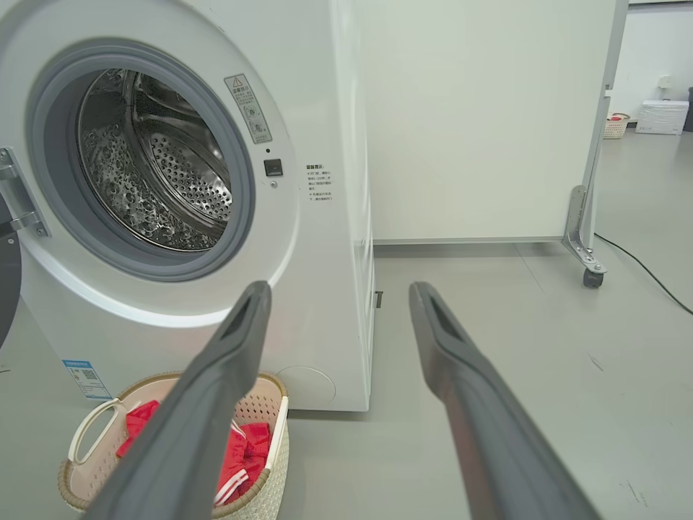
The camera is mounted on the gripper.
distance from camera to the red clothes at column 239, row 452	19 in
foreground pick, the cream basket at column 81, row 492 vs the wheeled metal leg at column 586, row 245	the cream basket
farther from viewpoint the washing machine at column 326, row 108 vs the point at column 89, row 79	the point at column 89, row 79
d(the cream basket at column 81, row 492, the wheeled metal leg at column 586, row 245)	50 in
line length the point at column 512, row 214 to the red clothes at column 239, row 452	36 in
